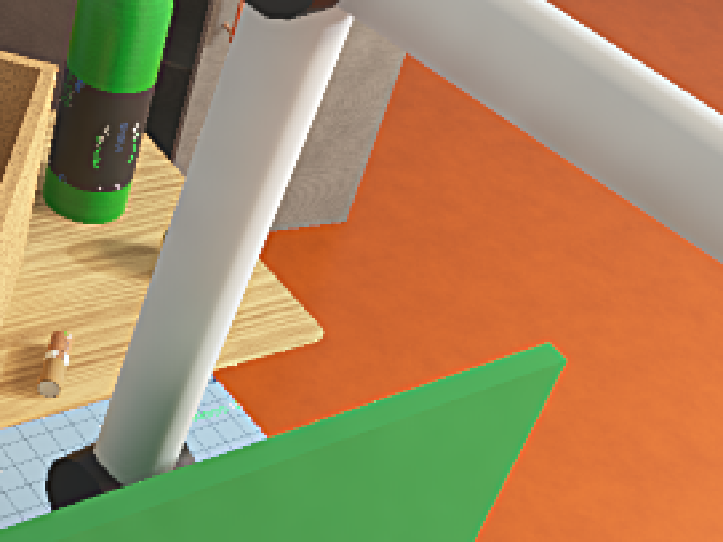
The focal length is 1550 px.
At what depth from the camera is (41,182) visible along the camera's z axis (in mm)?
1587

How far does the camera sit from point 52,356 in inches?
53.44

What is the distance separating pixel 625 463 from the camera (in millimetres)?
2556

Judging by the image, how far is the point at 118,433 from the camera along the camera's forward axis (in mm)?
1027

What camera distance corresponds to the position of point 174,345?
0.966m
